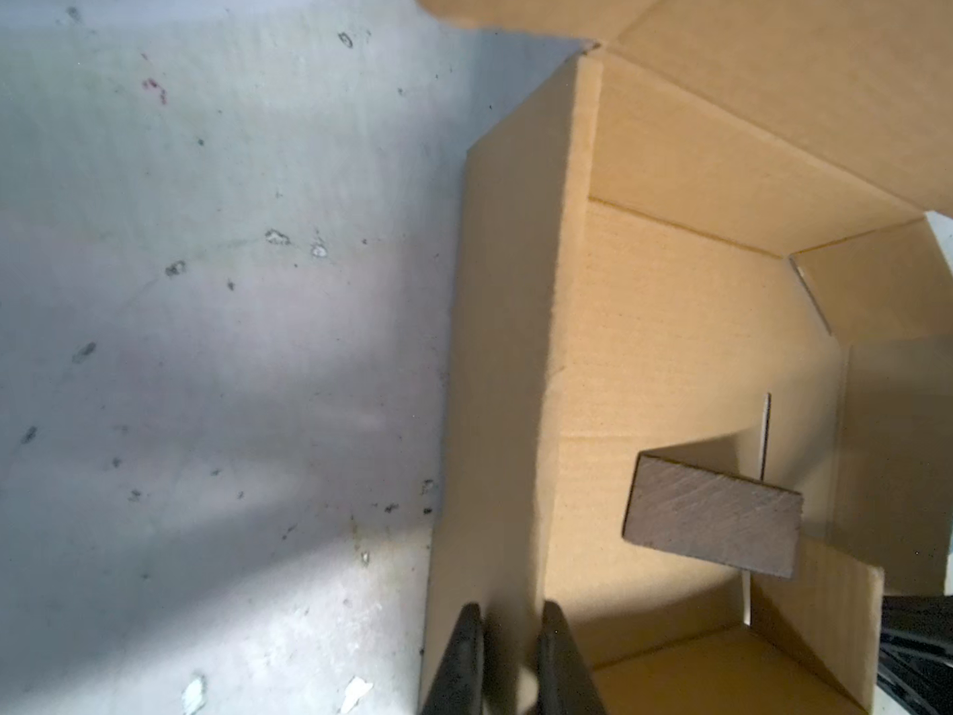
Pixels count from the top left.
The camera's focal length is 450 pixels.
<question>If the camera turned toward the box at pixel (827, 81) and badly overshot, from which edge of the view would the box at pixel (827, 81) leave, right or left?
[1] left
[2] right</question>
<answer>1</answer>
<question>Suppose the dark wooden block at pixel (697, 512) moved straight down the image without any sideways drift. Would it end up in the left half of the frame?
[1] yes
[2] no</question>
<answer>2</answer>
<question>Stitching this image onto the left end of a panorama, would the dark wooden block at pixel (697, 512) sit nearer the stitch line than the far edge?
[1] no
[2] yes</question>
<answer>2</answer>
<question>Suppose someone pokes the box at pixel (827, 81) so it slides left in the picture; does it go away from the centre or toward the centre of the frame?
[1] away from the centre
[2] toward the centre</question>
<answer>2</answer>
